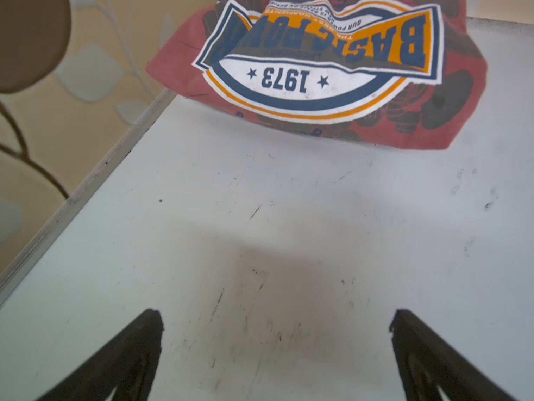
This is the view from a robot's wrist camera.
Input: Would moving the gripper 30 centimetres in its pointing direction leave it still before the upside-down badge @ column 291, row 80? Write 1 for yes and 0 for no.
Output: 0
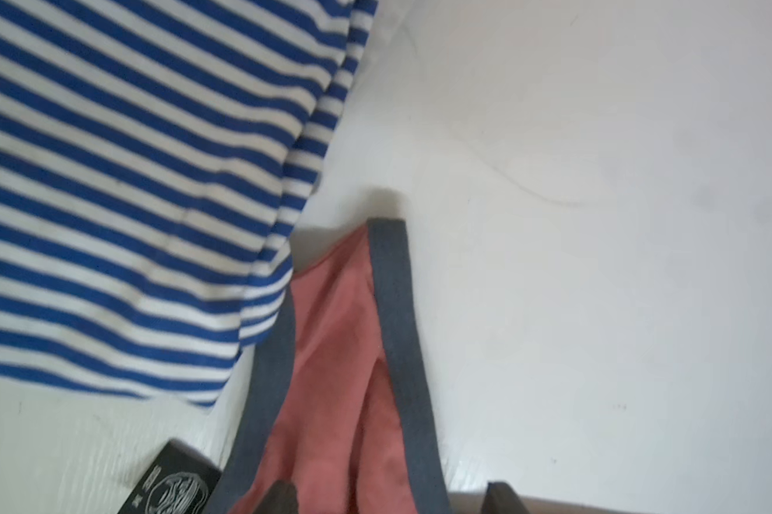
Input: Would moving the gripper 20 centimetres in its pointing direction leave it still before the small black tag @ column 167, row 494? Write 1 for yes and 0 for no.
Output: 0
